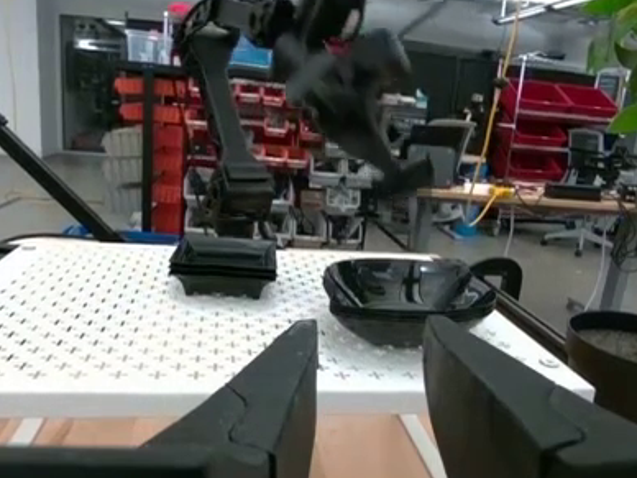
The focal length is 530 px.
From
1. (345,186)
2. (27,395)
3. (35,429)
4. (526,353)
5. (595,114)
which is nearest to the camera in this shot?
(27,395)

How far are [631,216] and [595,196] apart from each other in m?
0.19

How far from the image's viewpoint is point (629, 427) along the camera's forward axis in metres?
0.06

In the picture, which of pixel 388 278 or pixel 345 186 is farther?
pixel 345 186

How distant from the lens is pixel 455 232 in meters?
3.44

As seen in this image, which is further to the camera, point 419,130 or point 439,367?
point 419,130

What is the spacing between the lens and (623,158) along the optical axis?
9.356ft

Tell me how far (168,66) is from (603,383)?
2.27 metres

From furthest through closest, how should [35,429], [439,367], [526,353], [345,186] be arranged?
[345,186] → [35,429] → [526,353] → [439,367]

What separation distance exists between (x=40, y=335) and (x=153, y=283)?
89 mm

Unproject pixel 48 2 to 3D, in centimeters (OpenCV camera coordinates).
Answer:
(-216.1, -189.1, 423.8)

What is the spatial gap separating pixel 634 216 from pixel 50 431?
2.67m

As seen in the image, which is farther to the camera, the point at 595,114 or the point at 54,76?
the point at 54,76

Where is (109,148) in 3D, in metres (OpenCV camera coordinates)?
(-0.938, -0.404, 2.380)

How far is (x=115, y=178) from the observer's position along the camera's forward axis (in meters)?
2.41

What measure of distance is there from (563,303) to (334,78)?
109.94 inches

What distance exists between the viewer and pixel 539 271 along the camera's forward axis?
3415 millimetres

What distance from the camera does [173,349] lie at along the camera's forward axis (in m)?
0.24

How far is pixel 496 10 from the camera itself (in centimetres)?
424.6

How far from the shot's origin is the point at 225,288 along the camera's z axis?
325 millimetres

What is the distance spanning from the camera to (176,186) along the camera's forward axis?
7.743ft

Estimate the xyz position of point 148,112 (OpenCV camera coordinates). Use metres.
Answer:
(-0.742, -0.551, 2.326)

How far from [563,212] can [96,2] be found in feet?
12.81
